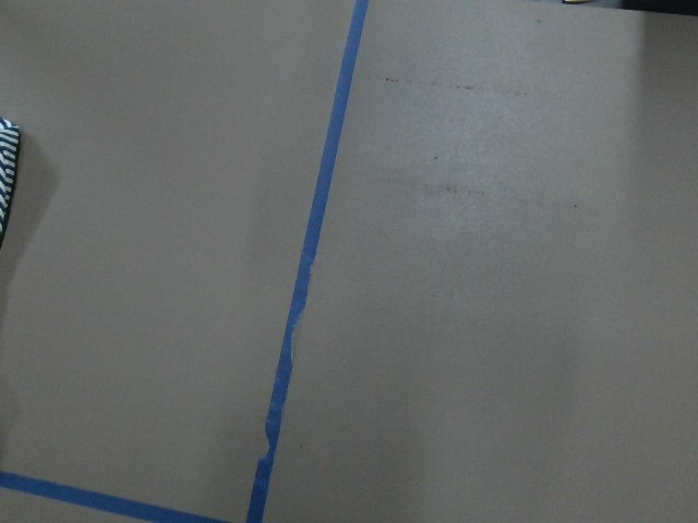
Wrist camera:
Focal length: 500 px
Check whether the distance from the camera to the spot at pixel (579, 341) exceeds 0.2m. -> Yes
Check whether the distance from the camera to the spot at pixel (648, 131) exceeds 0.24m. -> Yes
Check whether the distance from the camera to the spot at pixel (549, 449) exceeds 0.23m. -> Yes
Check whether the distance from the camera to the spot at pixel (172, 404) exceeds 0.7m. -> No
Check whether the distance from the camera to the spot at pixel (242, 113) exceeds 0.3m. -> Yes
